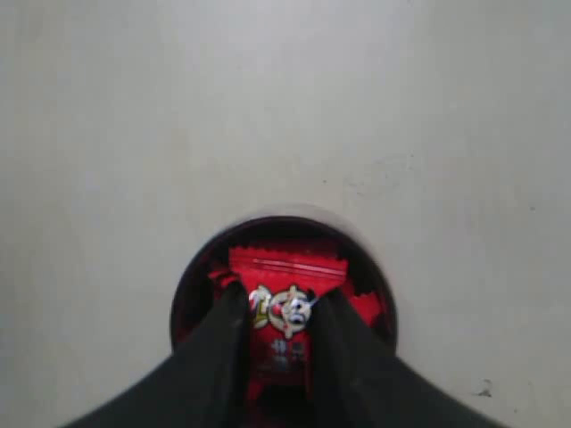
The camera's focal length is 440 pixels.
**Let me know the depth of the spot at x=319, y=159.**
20.6 centimeters

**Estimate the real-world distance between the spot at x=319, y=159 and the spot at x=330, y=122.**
1.8 centimeters

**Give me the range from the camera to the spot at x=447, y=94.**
20.3 centimeters

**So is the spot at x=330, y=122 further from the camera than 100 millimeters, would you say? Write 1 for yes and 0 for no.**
1

